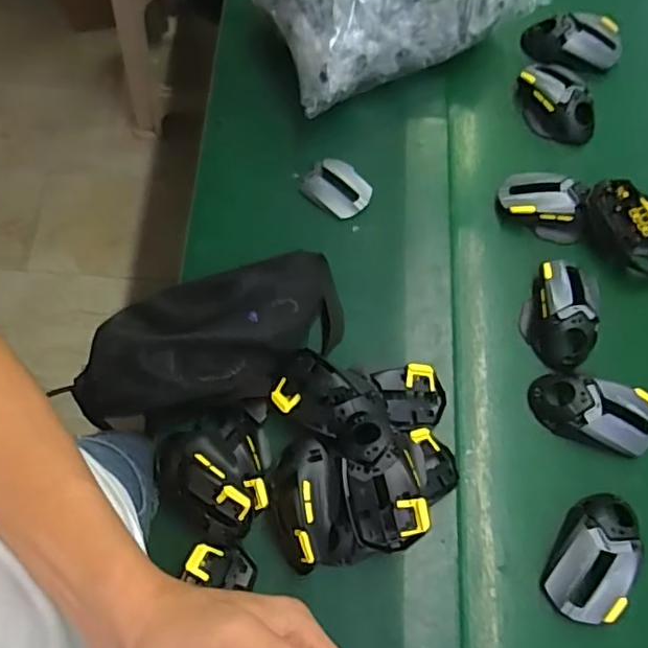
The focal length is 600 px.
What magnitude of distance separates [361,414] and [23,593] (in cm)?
31.2

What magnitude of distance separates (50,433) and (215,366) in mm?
269

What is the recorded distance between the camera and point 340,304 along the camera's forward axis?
2.103 ft

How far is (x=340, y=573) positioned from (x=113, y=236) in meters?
1.199

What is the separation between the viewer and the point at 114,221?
152.2 centimetres

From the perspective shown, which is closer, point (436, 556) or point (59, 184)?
point (436, 556)

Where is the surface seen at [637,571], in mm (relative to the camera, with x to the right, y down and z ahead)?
(268, 212, 520)

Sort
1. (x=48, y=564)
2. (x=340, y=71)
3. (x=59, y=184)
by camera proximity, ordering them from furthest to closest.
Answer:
(x=59, y=184)
(x=340, y=71)
(x=48, y=564)

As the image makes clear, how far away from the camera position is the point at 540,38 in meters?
0.777

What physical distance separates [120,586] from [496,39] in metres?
0.779

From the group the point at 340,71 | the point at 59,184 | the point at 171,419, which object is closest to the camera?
the point at 171,419

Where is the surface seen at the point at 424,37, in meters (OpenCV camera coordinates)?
(0.115, -0.329, 0.717)

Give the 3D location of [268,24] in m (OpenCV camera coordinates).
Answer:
(-0.069, -0.363, 0.750)

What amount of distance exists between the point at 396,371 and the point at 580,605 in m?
0.257

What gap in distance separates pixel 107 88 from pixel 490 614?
154.7 cm

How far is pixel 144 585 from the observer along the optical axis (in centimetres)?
27.5

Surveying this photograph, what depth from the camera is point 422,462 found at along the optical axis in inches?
21.18

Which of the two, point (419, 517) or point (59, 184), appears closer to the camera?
point (419, 517)

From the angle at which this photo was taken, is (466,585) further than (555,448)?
No

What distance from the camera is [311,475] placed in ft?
1.728

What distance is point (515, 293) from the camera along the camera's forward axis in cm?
66.1

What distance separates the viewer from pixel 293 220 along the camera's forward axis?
2.265ft

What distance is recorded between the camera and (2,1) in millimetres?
1720
